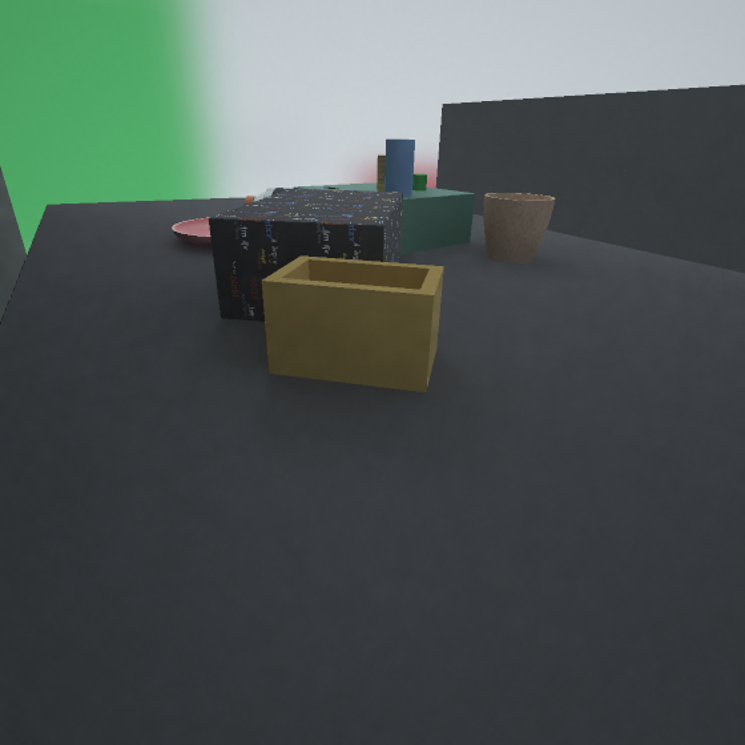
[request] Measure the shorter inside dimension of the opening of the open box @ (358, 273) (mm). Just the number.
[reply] 50
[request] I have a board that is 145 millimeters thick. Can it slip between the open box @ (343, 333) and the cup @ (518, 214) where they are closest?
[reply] yes
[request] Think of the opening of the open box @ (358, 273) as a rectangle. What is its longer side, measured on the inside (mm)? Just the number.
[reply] 84
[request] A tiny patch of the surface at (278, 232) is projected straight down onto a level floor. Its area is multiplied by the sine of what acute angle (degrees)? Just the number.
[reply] 0
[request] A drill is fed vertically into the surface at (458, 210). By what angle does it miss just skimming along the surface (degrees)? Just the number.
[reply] 0
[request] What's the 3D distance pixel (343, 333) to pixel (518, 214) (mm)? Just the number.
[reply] 368
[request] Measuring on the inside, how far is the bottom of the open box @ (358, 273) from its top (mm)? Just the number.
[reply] 52
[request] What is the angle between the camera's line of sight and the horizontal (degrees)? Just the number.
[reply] 26
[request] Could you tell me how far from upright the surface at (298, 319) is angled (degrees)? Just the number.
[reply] 0
